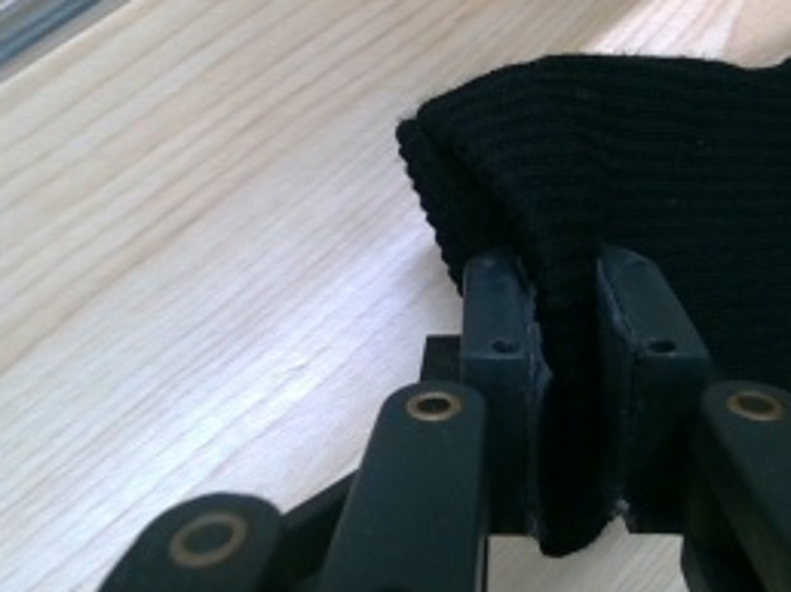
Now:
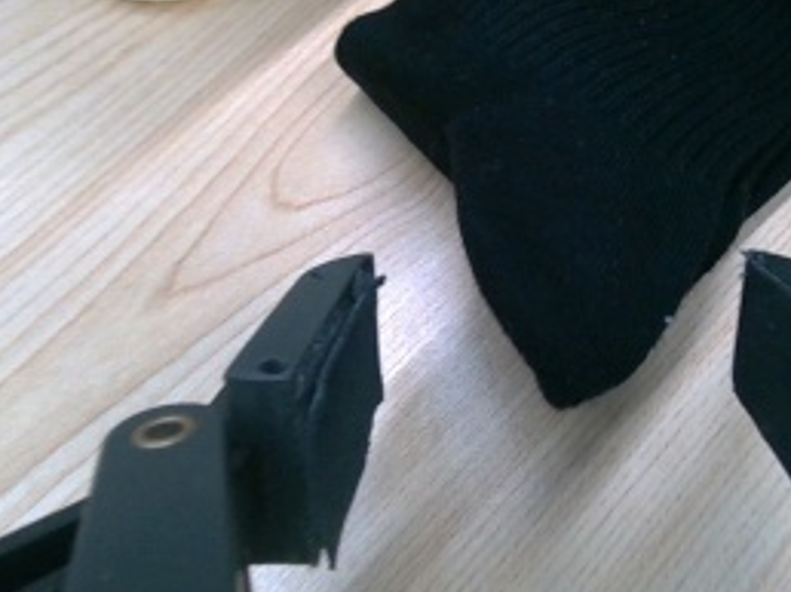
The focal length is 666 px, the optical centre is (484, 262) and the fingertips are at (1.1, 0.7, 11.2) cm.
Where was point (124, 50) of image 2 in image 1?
[457, 19]
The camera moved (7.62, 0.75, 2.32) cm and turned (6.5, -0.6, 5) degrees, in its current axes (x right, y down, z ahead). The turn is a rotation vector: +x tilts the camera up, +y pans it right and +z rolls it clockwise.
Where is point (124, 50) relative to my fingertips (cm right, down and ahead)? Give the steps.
Match in image 1: (457, 19)
Lens distortion: small
Corrected for the turn = (457, 19) rotated by (-6.5, 0.6, -5) degrees = (448, 104)
Parallax in x = 448 − 124 = 324 px
Pixels from centre = 448 − 484 = -36 px
Depth = (focal length × move right − pixels from centre × move ahead) / parallax = (666 × 7.62 − (-36) × 2.32) / 324 = (5074.92 − (-83.52)) / 324 = 5158.44 / 324 = 15.9 cm
Right of the camera = (x − centre x) × depth / focal length = (124 − 484) × 15.9 / 666 = -8.6 cm
Down from the camera = (y − centre y) × depth / focal length = (50 − 262) × 15.9 / 666 = -5.1 cm
Offset = (right, down, depth) − fingertips = (-8.6, -5.1, 15.9) − (1.1, 0.7, 11.2) = (-9.7, -5.8, 4.7) cm
If I closed now, would that point be between the fingertips? no
